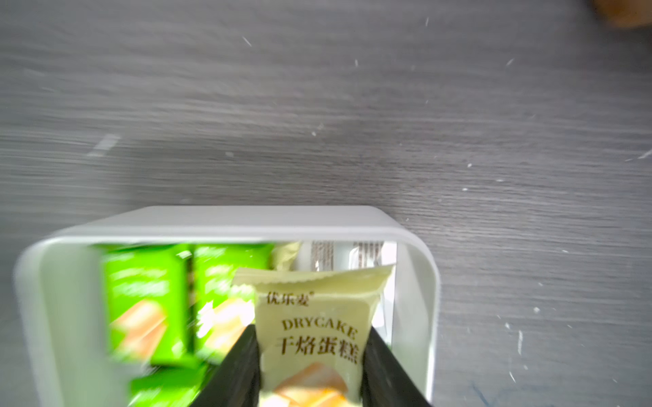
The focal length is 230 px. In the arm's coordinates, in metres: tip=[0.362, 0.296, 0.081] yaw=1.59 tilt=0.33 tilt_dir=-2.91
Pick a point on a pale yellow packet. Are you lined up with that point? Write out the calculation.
Pale yellow packet: pixel (315, 310)
Spot straight below the gripper: (318, 334)
Offset right in the picture ~ 0.000 m
Offset up in the picture ~ 0.024 m
Picture right, in the arm's axes = (cos(yaw), sin(yaw)) = (cos(1.59), sin(1.59)) = (-0.019, 1.000)
Picture up, in the arm's axes = (-sin(yaw), cos(yaw)) = (-1.000, -0.019)
Move = offset right * picture right + offset up * picture up = 0.000 * (-0.019, 1.000) + 0.024 * (-1.000, -0.019) = (-0.024, 0.000) m
Goal = tip + move = (0.362, 0.296) + (-0.024, 0.000) = (0.338, 0.296) m
Distance to move = sqrt((-0.024)**2 + 0.000**2) = 0.024 m
Lined up (within 0.02 m)? 0.024 >= 0.02, so no
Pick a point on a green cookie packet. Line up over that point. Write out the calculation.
Green cookie packet: pixel (225, 303)
Spot straight below the gripper: (318, 334)
Offset right in the picture ~ -0.054 m
Offset up in the picture ~ -0.005 m (measured parallel to the ground, though from here the point appears above the landing spot)
Picture right, in the arm's axes = (cos(yaw), sin(yaw)) = (cos(1.59), sin(1.59)) = (-0.019, 1.000)
Picture up, in the arm's axes = (-sin(yaw), cos(yaw)) = (-1.000, -0.019)
Move = offset right * picture right + offset up * picture up = -0.054 * (-0.019, 1.000) + (-0.005) * (-1.000, -0.019) = (0.006, -0.054) m
Goal = tip + move = (0.362, 0.296) + (0.006, -0.054) = (0.368, 0.242) m
Distance to move = sqrt(0.006**2 + (-0.054)**2) = 0.054 m
Lined up to begin with (within 0.02 m)? 0.054 >= 0.02, so no
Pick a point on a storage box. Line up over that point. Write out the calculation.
Storage box: pixel (80, 379)
Spot straight below the gripper: (318, 334)
Offset right in the picture ~ -0.120 m
Offset up in the picture ~ -0.034 m
Picture right, in the arm's axes = (cos(yaw), sin(yaw)) = (cos(1.59), sin(1.59)) = (-0.019, 1.000)
Picture up, in the arm's axes = (-sin(yaw), cos(yaw)) = (-1.000, -0.019)
Move = offset right * picture right + offset up * picture up = -0.120 * (-0.019, 1.000) + (-0.034) * (-1.000, -0.019) = (0.036, -0.119) m
Goal = tip + move = (0.362, 0.296) + (0.036, -0.119) = (0.398, 0.177) m
Distance to move = sqrt(0.036**2 + (-0.119)**2) = 0.124 m
Lined up to begin with (within 0.02 m)? 0.124 >= 0.02, so no
